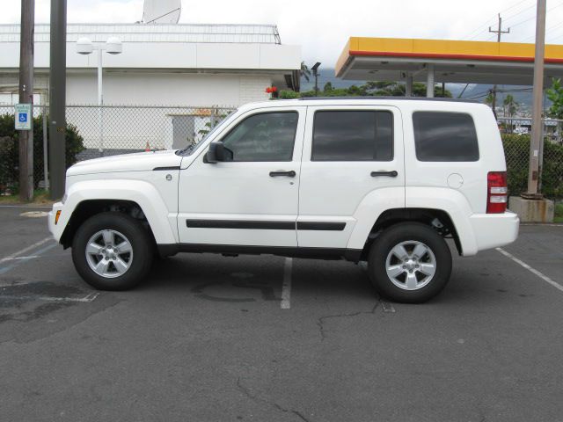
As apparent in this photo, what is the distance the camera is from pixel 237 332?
530 cm

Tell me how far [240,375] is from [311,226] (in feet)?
6.92

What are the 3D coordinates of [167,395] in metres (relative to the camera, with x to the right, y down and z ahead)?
(-0.76, 1.23, 4.04)

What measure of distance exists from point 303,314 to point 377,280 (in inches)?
34.5

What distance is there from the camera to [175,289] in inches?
264

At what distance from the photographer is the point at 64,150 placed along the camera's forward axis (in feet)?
43.0

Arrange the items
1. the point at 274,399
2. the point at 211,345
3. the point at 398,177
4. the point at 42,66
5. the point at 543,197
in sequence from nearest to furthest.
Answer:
the point at 274,399 < the point at 211,345 < the point at 398,177 < the point at 543,197 < the point at 42,66

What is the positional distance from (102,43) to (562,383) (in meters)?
21.8

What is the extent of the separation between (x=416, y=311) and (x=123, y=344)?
9.39ft

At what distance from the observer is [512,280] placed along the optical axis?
293 inches

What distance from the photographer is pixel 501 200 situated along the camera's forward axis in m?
6.09

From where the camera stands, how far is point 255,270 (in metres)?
7.66

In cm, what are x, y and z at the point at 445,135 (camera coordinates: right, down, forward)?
(167, -77, 618)

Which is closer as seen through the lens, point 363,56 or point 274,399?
point 274,399

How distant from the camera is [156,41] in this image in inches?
990

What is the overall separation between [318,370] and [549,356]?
193 centimetres

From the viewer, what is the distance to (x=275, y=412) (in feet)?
12.6

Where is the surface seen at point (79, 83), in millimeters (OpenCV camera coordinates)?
(-8441, -5315, 25312)

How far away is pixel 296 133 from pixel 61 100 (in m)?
8.27

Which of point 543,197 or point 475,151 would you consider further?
point 543,197

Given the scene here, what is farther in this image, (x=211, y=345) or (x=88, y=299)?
(x=88, y=299)

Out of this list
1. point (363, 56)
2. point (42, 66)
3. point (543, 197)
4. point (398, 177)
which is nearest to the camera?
point (398, 177)

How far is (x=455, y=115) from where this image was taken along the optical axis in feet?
20.4
